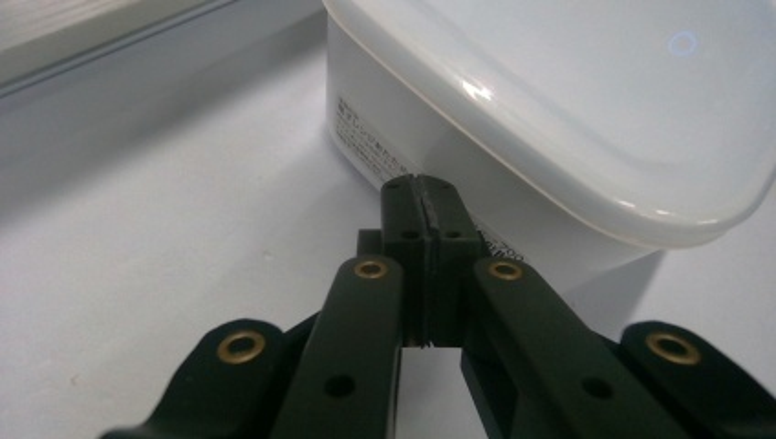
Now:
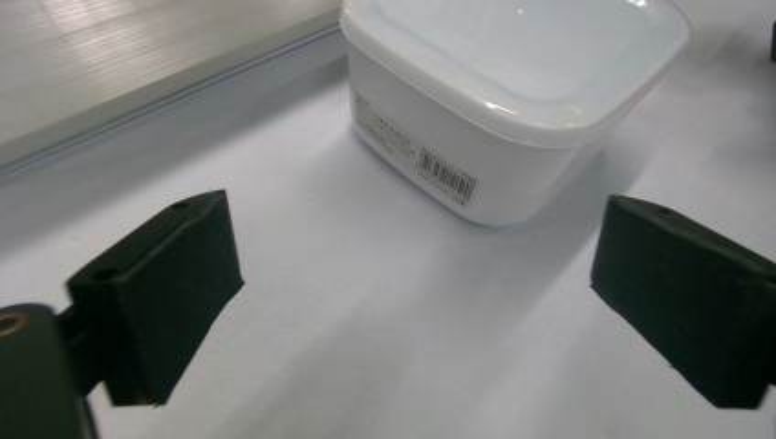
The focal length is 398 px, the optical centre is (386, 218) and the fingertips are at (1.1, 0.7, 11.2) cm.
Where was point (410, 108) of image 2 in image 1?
[431, 144]
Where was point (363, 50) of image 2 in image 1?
[362, 45]
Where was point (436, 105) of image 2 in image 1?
[479, 152]
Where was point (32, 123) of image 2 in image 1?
out of view
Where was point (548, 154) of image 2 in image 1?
[626, 248]
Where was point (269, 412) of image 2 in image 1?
out of view
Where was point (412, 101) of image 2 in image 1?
[437, 136]
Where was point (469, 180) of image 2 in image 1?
[512, 255]
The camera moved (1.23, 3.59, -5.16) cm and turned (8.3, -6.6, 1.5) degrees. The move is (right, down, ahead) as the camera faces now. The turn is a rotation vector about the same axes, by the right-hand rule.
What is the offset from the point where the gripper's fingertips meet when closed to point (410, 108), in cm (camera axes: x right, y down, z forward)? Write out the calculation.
Same point in image 1: (431, 144)
Lens distortion: small
Without the rotation = (431, 144) rotated by (-8.3, 6.6, -1.5) degrees = (476, 200)
Disparity in y = 200 - 108 = 92 px
Pixels from centre = 200 - 218 = -18 px
Depth = (focal length * move down - pixels from centre * move ahead) / disparity = (398 * 3.59 - (-18) * (-5.16)) / 92 = (1428.82 - 92.88) / 92 = 1335.94 / 92 = 14.5 cm
Right of the camera = (x - centre x) * depth / focal length = (410 - 386) * 14.5 / 398 = 0.9 cm
Down from the camera = (y - centre y) * depth / focal length = (108 - 218) * 14.5 / 398 = -4.0 cm
Offset = (right, down, depth) - fingertips = (0.9, -4.0, 14.5) - (1.1, 0.7, 11.2) = (-0.2, -4.7, 3.3) cm
Is that point where the fingertips would close? no
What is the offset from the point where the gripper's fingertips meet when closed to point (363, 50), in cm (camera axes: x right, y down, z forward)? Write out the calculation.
Same point in image 1: (362, 45)
Lens distortion: small
Without the rotation = (362, 45) rotated by (-8.3, 6.6, -1.5) degrees = (404, 110)
Disparity in y = 110 - 50 = 60 px
Pixels from centre = 110 - 218 = -108 px
Depth = (focal length * move down - pixels from centre * move ahead) / disparity = (398 * 3.59 - (-108) * (-5.16)) / 60 = (1428.82 - 557.28) / 60 = 871.54 / 60 = 14.5 cm
Right of the camera = (x - centre x) * depth / focal length = (363 - 386) * 14.5 / 398 = -0.8 cm
Down from the camera = (y - centre y) * depth / focal length = (50 - 218) * 14.5 / 398 = -6.1 cm
Offset = (right, down, depth) - fingertips = (-0.8, -6.1, 14.5) - (1.1, 0.7, 11.2) = (-1.9, -6.8, 3.3) cm
Is that point where the fingertips would close? no
